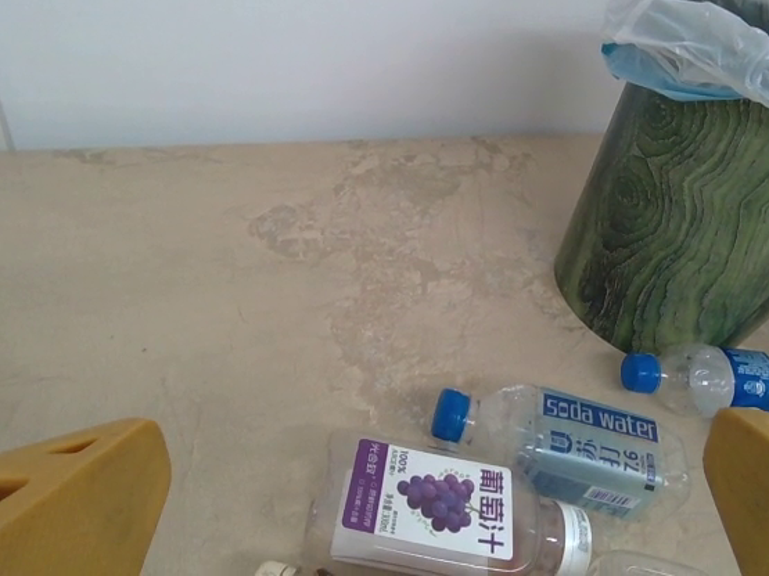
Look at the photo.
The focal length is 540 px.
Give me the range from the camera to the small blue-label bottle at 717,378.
The small blue-label bottle at 717,378 sits about 40.7 cm away.
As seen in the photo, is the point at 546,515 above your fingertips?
No.
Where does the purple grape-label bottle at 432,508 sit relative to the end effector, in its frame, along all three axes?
0.2 cm to the right, 19.0 cm down and 13.1 cm forward, gripper frame.
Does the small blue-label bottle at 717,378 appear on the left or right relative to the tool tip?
Right, as far as I can tell.
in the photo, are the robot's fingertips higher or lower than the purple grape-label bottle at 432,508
In the photo, the robot's fingertips appear higher than the purple grape-label bottle at 432,508.
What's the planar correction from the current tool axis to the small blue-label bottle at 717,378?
To center the small blue-label bottle at 717,378 on the tool axis, the gripper moves 21.8 cm to the right and 20.1 cm down.
